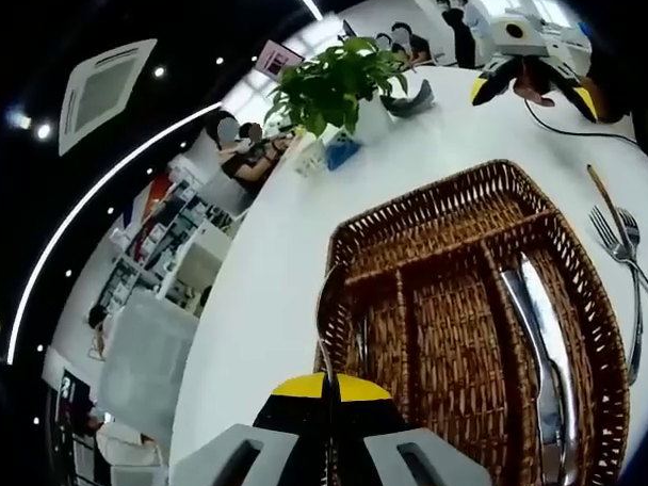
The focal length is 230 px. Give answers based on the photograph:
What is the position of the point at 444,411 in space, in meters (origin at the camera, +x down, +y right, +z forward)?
(0.130, 0.095, 0.120)

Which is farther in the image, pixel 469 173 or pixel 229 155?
pixel 229 155

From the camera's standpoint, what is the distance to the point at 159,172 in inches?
150.79

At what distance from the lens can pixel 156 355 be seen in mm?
496

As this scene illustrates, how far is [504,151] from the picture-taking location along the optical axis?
24.7 centimetres

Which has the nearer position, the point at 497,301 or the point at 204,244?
the point at 497,301

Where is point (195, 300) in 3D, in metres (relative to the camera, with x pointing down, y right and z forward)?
(0.814, -1.956, 2.928)

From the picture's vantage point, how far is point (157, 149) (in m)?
3.367

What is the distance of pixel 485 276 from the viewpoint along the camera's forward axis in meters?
0.163

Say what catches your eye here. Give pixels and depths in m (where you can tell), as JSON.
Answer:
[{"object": "white table", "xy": [266, 276], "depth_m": 0.466}, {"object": "wicker cutlery tray", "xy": [425, 207], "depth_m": 0.251}, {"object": "forks", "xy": [631, 255]}]

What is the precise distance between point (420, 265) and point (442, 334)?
0.216 feet

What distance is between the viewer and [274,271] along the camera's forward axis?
459 mm

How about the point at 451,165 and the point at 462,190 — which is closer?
the point at 462,190

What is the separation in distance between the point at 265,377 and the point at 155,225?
411.9cm

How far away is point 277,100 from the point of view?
494 mm

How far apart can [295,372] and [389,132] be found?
1.953 feet

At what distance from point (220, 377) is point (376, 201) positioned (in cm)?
45.2

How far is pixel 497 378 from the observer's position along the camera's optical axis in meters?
0.110
